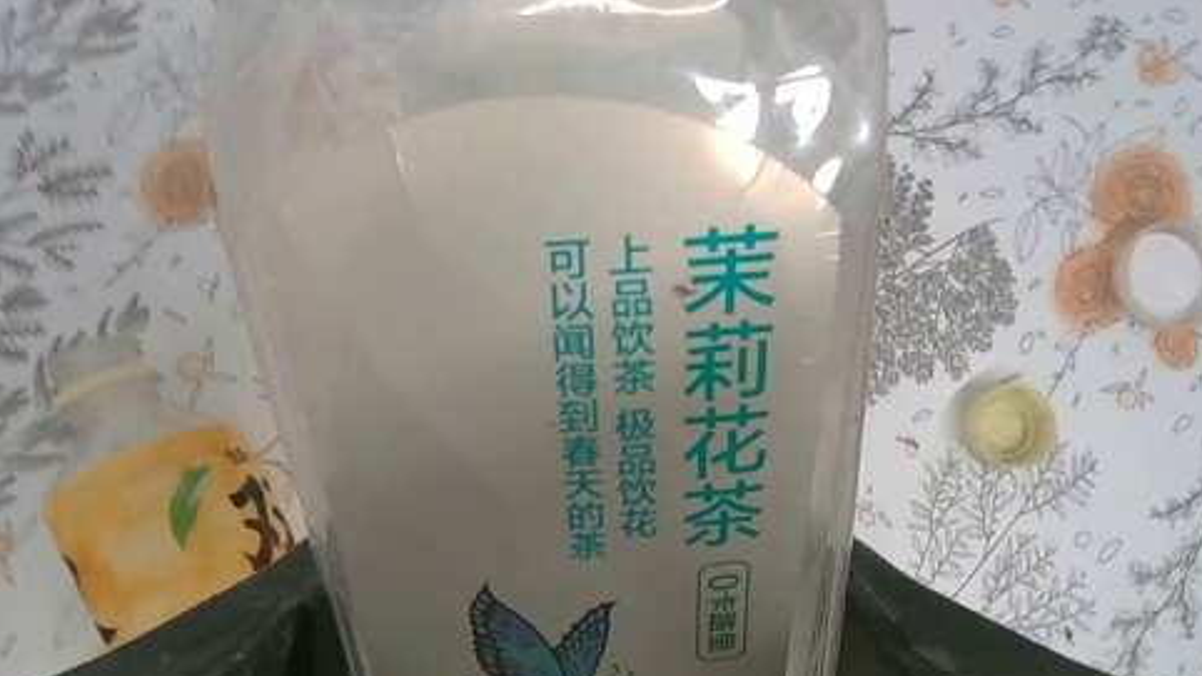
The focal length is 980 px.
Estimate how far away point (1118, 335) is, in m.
0.364
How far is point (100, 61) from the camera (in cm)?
34.2
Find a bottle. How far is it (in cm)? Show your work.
Location: (160, 510)
Opposite edges: (45, 520), (232, 426)
Apparent size = √((232 - 45)² + (520 - 426)²) = 209 px
Real size ≈ 5.8 cm
Distance = focal length · real size / apparent size = 980 · 5.8 / 209 = 27.2 cm
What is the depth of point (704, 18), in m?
0.070
